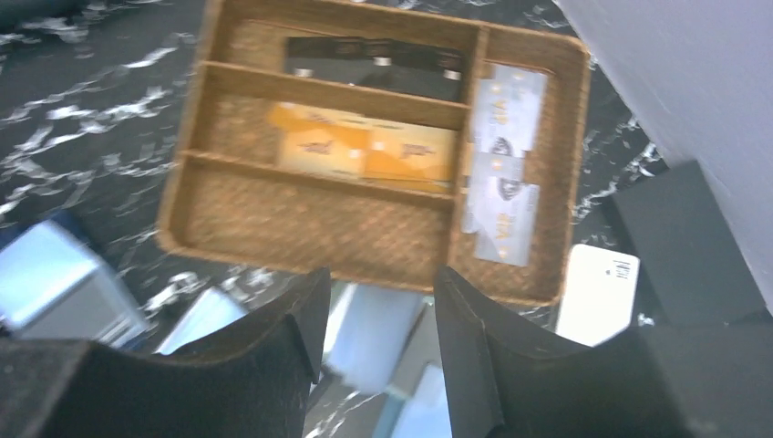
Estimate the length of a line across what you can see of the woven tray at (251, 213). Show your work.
Actual size ≈ 35.2 cm
Opposite edges: (186, 116), (577, 176)
Apparent size = √((577 - 186)² + (176 - 116)²) = 396 px
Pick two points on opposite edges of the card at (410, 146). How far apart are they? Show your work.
Actual size ≈ 5.7 cm
Opposite edges: (407, 179), (412, 125)
Apparent size = √((412 - 407)² + (179 - 125)²) = 54 px
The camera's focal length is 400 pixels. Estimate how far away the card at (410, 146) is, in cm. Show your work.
Distance = focal length × actual size / apparent size = 400 × 5.7 / 54 = 42.2 cm
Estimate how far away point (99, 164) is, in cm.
40.1
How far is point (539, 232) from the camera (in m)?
0.401
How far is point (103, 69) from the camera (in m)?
0.412
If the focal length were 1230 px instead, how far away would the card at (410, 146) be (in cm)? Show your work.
Distance = focal length × actual size / apparent size = 1230 × 5.7 / 54 = 129.8 cm
